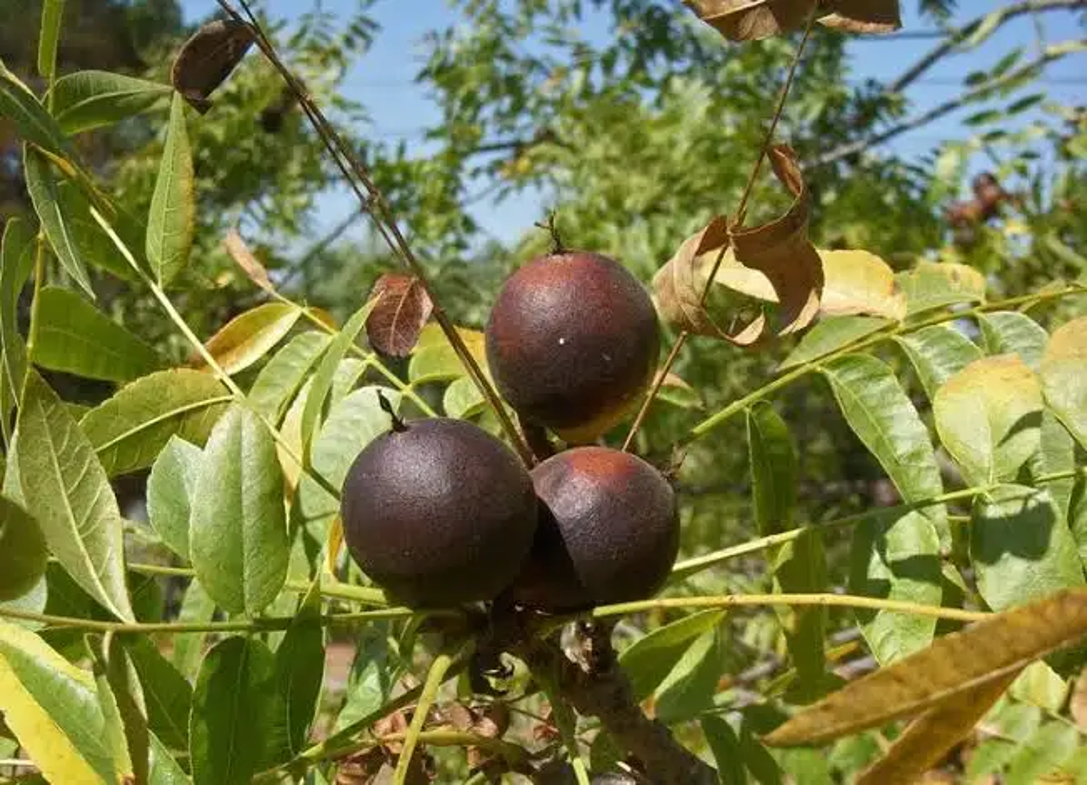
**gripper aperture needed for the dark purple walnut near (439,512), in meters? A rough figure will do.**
about 0.03 m

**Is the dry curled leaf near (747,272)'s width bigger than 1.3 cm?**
yes

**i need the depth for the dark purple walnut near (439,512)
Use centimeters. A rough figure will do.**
about 29 cm

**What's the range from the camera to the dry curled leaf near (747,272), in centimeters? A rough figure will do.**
about 33 cm

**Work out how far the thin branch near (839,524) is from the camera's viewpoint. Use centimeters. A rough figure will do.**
about 31 cm

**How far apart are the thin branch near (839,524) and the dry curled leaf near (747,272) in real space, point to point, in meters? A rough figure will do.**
about 0.05 m

